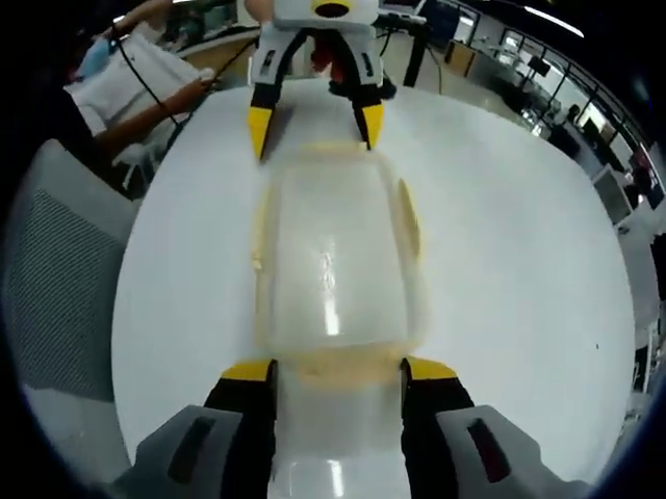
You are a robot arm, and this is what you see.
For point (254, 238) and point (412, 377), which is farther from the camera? point (254, 238)
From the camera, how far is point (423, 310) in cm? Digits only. 14.8
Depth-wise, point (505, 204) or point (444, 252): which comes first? point (444, 252)
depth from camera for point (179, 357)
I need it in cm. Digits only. 12.0
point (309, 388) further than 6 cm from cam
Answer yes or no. yes
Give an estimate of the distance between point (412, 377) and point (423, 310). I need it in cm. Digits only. 7.3
